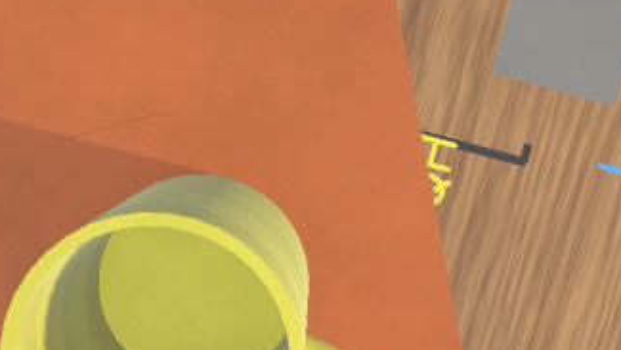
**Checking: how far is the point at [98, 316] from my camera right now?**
Roughly 28.7 centimetres

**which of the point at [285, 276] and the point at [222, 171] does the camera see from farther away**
The point at [222, 171]

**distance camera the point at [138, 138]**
Roughly 29.1 centimetres

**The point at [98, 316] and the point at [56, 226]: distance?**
Roughly 3.1 centimetres

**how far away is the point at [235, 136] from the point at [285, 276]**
Roughly 7.9 centimetres

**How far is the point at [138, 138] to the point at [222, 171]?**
Roughly 2.7 centimetres

